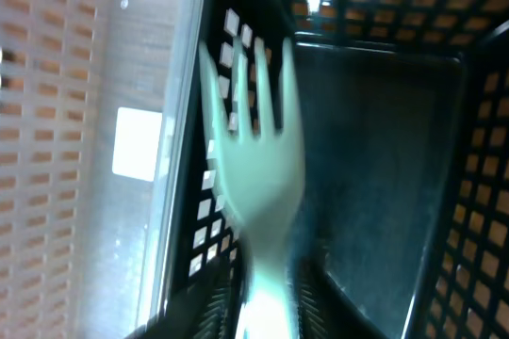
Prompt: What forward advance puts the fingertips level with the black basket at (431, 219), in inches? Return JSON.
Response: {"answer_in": 2.6}

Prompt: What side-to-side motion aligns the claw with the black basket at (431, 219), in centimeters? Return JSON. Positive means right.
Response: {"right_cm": 9.1}

